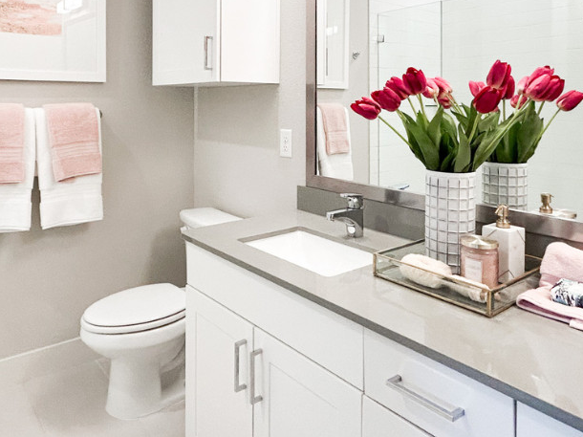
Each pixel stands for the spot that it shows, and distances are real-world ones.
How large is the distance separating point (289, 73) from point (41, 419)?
1684mm

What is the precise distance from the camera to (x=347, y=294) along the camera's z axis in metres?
1.11

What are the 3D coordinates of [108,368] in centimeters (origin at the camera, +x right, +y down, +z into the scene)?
(-87, 68, 235)

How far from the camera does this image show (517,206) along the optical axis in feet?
4.25

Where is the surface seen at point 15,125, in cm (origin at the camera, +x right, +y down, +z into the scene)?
(-111, -37, 181)

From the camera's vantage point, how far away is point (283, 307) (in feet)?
3.99

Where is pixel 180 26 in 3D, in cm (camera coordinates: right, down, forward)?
(-47, -80, 188)

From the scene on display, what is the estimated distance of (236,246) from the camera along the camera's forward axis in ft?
4.69

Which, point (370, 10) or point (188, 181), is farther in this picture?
point (188, 181)

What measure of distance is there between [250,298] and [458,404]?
59cm

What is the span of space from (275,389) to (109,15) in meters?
1.79

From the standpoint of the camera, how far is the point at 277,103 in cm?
197

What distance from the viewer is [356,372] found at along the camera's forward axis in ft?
3.47

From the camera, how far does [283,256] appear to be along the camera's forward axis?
1.63m

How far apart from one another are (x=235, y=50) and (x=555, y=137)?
1106mm

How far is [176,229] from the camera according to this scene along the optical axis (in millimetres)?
2554

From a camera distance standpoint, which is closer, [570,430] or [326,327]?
[570,430]

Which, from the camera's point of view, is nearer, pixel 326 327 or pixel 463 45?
pixel 326 327

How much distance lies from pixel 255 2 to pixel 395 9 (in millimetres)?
575

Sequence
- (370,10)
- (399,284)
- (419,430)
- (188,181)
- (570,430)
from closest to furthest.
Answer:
(570,430) → (419,430) → (399,284) → (370,10) → (188,181)

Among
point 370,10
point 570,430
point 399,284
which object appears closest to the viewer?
point 570,430

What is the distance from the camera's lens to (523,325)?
987 mm

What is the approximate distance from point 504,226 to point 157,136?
1.73 m
